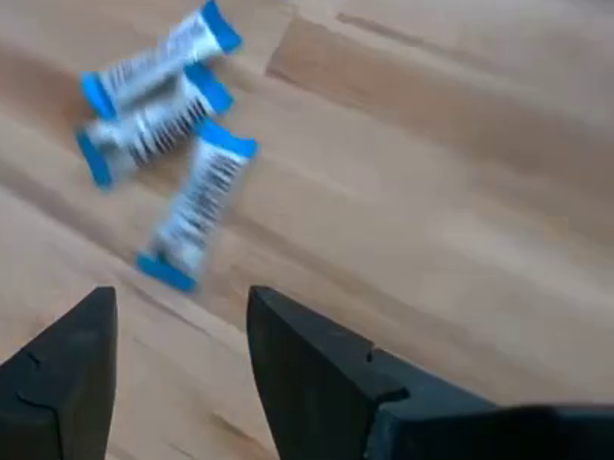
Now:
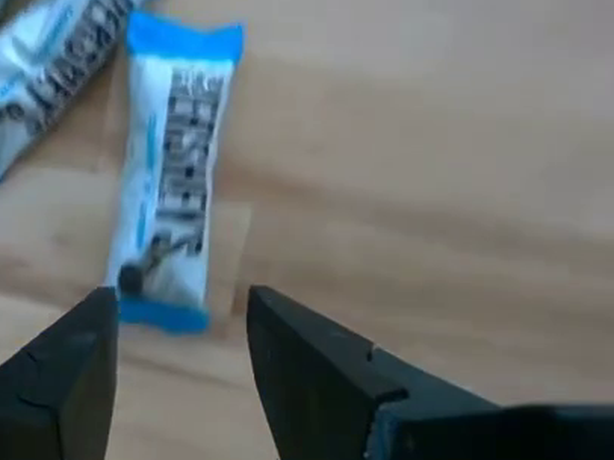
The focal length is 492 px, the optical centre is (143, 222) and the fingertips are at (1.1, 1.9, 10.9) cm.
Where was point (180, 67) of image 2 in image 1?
[220, 152]
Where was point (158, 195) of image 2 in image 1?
[190, 213]
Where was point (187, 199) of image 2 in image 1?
[203, 217]
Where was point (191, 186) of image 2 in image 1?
[208, 212]
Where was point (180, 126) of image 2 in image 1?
[212, 181]
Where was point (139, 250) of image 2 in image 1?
[171, 236]
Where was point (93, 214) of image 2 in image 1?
[153, 215]
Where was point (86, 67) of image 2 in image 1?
[175, 140]
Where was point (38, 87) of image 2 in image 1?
[148, 142]
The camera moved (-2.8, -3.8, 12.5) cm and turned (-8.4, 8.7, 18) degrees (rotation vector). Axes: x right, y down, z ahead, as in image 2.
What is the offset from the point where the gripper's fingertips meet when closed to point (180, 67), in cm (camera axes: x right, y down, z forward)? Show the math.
Same point in image 1: (220, 152)
Lens distortion: small
Without the rotation = (220, 152) rotated by (8.4, -8.7, -18) degrees = (110, 69)
Parallax in x = 110 − 180 = -70 px
Pixels from centre = 110 − 143 = -33 px
Depth = (focal length × move right − pixels from centre × move ahead) ÷ parallax = (492 × (-2.8) − (-33) × 12.5) ÷ (-70) = (-1377.6 − (-412.5)) ÷ (-70) = -965.1 ÷ (-70) = 13.8 cm
Right of the camera = (x − centre x) × depth ÷ focal length = (180 − 143) × 13.8 ÷ 492 = 1.0 cm
Down from the camera = (y − centre y) × depth ÷ focal length = (67 − 222) × 13.8 ÷ 492 = -4.3 cm
Offset = (right, down, depth) − fingertips = (1.0, -4.3, 13.8) − (1.1, 1.9, 10.9) = (-0.1, -6.2, 2.9) cm
Between the fingers? no
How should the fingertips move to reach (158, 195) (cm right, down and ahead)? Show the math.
Same point in image 1: (190, 213)
Lens distortion: small
Without the rotation = (190, 213) rotated by (8.4, -8.7, -18) degrees = (100, 139)
Parallax in x = 100 − 158 = -58 px
Pixels from centre = 100 − 143 = -43 px
Depth = (focal length × move right − pixels from centre × move ahead) ÷ parallax = (492 × (-2.8) − (-43) × 12.5) ÷ (-58) = (-1377.6 − (-537.5)) ÷ (-58) = -840.1 ÷ (-58) = 14.5 cm
Right of the camera = (x − centre x) × depth ÷ focal length = (158 − 143) × 14.5 ÷ 492 = 0.4 cm
Down from the camera = (y − centre y) × depth ÷ focal length = (195 − 222) × 14.5 ÷ 492 = -0.8 cm
Offset = (right, down, depth) − fingertips = (0.4, -0.8, 14.5) − (1.1, 1.9, 10.9) = (-0.7, -2.7, 3.6) cm
Between the fingers? no
